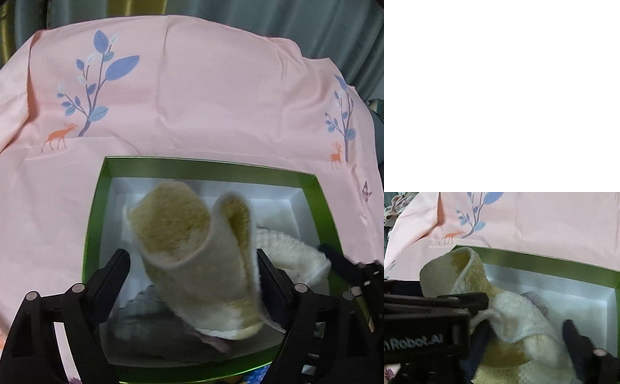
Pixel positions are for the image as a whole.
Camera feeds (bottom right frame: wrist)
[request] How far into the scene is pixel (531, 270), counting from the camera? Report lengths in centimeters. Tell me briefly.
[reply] Pixel (531, 270) lies at roughly 22.8 cm from the camera.
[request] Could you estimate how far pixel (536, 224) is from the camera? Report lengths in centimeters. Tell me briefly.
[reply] Measured from the camera, pixel (536, 224) is 34.1 cm away.
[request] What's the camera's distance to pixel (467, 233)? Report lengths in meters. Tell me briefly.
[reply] The z-distance from the camera to pixel (467, 233) is 0.416 m.
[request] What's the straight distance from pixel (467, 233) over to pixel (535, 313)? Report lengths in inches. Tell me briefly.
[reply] The estimated distance from pixel (535, 313) to pixel (467, 233) is 14.3 in.
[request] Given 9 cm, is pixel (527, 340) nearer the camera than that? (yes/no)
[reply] No.
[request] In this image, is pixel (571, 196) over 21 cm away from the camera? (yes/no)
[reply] Yes.
